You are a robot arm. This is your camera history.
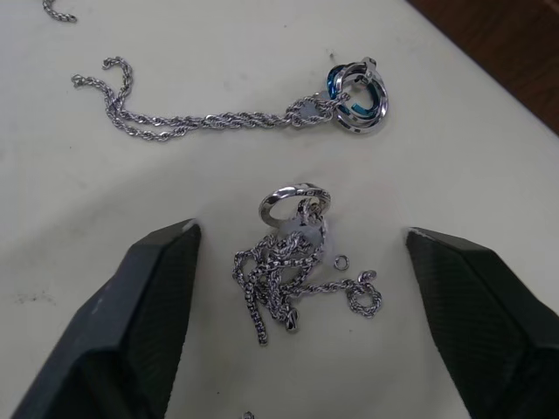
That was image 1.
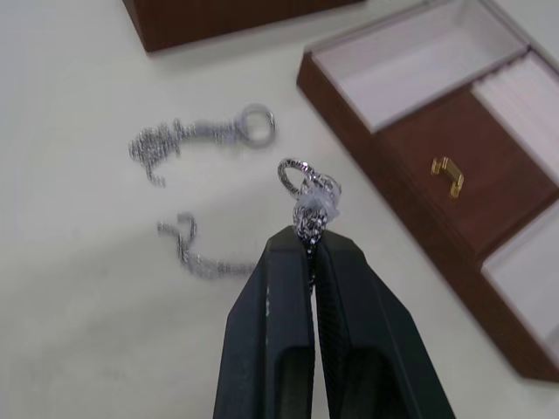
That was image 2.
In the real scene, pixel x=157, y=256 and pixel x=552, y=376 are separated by 8.1in, point to point.
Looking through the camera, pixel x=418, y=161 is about 7.3in away.
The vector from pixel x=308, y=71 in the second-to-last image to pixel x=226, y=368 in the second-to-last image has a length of 4.1in.
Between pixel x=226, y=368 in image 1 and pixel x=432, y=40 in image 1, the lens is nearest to pixel x=226, y=368 in image 1.
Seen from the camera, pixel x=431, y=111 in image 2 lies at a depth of 7.8in.
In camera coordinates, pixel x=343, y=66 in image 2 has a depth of 9.3in.
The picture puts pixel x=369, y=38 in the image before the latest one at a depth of 5.3in.
